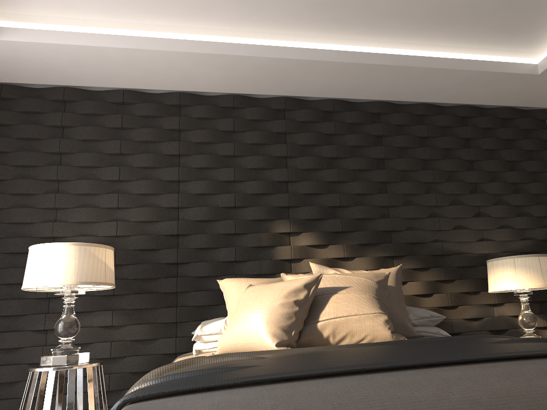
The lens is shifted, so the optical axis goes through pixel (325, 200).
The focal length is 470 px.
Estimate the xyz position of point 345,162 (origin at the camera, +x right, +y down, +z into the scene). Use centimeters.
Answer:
(16, -31, 374)

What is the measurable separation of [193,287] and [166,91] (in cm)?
153

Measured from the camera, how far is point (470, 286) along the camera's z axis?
3.67 meters

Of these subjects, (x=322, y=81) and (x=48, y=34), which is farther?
(x=322, y=81)

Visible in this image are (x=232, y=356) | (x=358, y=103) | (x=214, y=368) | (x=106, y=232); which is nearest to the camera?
(x=214, y=368)

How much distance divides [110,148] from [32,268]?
114cm

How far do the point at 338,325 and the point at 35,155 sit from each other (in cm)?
243

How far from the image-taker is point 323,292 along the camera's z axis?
2467 mm

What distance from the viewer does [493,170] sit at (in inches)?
157

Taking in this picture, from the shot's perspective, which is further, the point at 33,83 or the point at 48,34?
the point at 33,83

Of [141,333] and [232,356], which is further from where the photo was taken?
[141,333]

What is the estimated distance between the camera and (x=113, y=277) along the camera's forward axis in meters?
2.69

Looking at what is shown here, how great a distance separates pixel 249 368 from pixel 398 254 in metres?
2.23

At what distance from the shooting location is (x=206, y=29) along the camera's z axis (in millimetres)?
3136

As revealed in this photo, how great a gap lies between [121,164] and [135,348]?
1285 millimetres

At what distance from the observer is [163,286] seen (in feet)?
10.5

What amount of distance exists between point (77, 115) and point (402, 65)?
7.76 feet

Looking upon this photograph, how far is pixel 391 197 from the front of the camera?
372 centimetres

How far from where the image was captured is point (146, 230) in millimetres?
3292

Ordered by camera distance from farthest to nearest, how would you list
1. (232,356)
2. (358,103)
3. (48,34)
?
(358,103) > (48,34) > (232,356)

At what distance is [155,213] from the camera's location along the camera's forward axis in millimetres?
3301

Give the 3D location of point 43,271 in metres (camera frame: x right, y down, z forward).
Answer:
(-1.47, 0.37, 2.44)

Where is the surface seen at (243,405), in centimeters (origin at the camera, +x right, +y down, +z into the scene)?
(-22, 54, 124)
